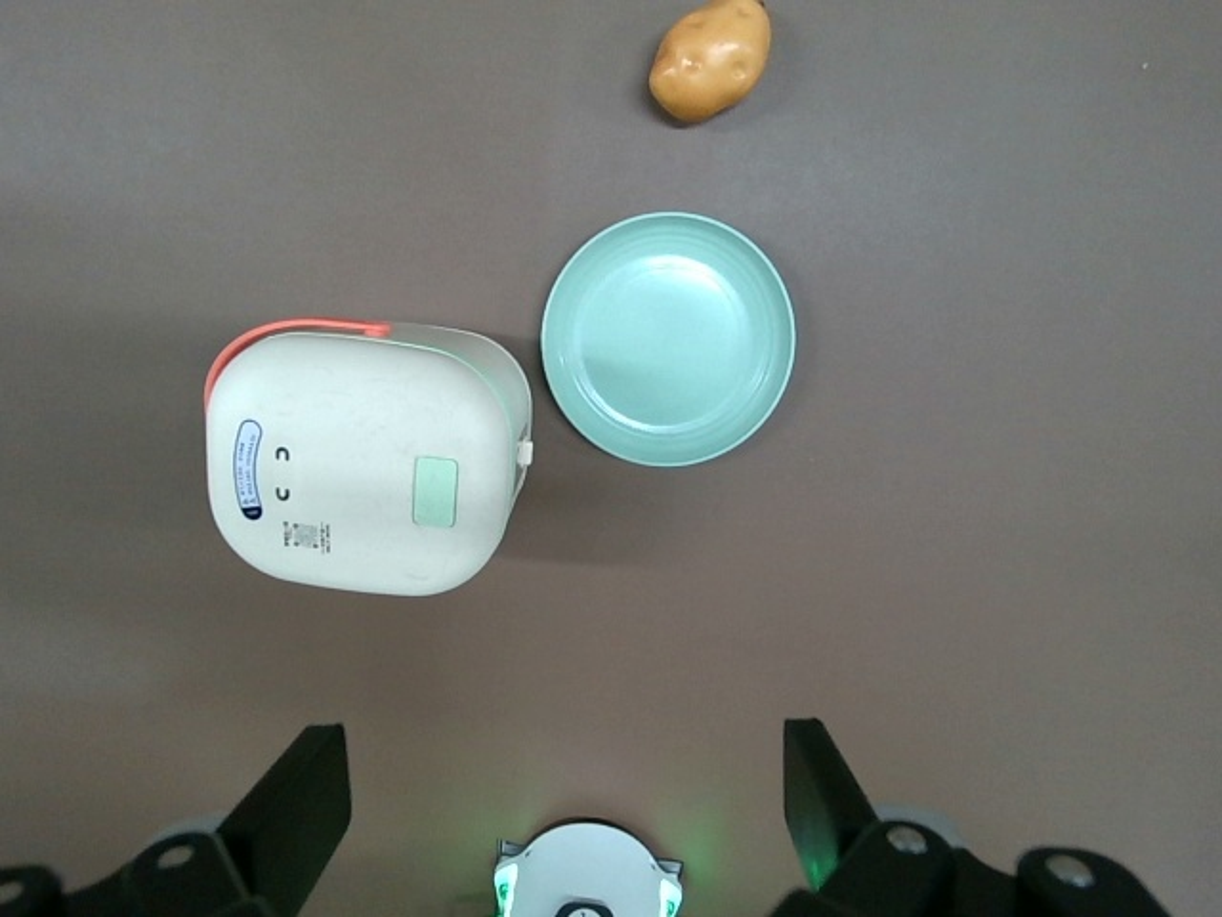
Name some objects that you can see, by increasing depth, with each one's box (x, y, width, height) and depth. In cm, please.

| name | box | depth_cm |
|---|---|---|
| white rice cooker | [204, 319, 329, 277] | 43.9 |
| brown potato | [649, 0, 122, 122] | 49.9 |
| turquoise plate | [540, 212, 254, 254] | 59.6 |

